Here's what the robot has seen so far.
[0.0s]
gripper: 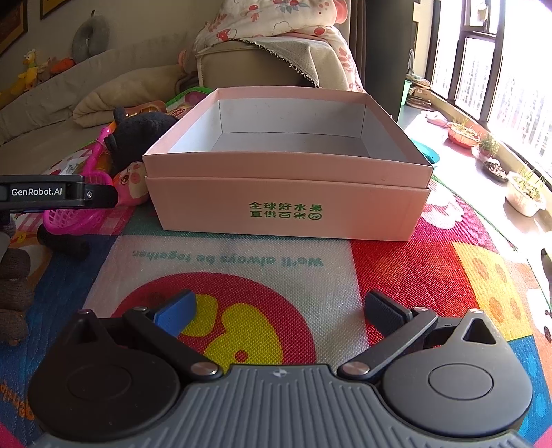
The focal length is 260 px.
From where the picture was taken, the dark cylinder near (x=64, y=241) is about 16.4 cm away.
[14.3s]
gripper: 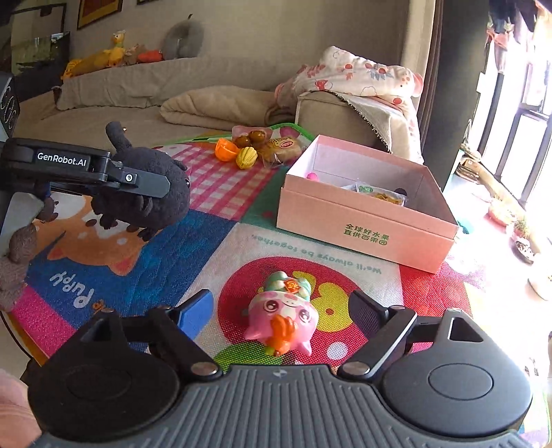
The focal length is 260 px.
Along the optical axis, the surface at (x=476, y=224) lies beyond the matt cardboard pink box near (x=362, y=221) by 130.8 cm.
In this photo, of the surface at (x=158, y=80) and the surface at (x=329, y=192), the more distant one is the surface at (x=158, y=80).
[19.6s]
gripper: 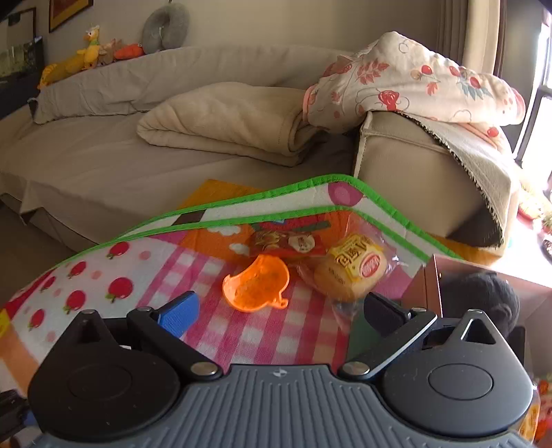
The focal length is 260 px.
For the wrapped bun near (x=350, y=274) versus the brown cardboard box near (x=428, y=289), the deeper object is the wrapped bun.
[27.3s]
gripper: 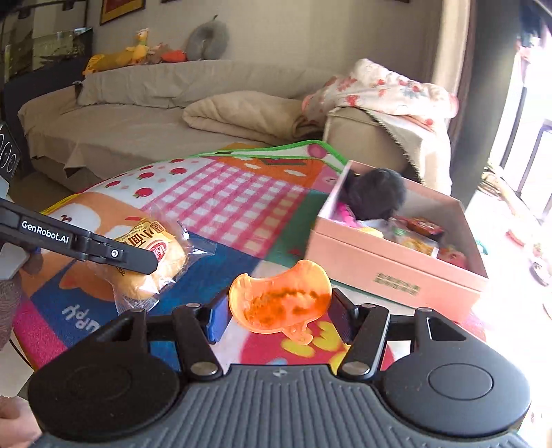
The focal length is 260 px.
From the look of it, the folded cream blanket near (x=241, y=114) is 74.6 cm from the camera.
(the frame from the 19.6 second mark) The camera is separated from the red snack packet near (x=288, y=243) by 28.0 cm.
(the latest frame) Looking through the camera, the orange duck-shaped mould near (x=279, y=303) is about 12.6 cm away.
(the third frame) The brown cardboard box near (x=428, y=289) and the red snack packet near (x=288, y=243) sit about 15.4 cm from each other.
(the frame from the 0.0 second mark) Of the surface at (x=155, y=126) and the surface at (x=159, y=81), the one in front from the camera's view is the surface at (x=155, y=126).
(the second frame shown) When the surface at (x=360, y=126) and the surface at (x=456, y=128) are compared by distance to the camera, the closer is the surface at (x=360, y=126).
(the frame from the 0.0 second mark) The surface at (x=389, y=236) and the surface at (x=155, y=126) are 22.6 cm apart.
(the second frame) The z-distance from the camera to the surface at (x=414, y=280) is 24.9 cm.
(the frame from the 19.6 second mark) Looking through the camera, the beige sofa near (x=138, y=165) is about 54.8 cm away.
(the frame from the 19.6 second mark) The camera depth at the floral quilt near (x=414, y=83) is 28.9 cm.
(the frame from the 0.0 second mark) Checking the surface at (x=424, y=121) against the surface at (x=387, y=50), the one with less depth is the surface at (x=387, y=50).
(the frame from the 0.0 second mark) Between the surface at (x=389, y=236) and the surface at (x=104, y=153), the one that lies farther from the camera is the surface at (x=104, y=153).
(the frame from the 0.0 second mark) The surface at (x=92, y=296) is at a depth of 14.7 cm.
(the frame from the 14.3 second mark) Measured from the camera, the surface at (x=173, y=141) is 71.5 cm away.
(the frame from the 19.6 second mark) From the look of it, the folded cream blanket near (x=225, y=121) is 50.5 cm from the camera.
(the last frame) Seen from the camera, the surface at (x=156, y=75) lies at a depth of 122.6 cm.
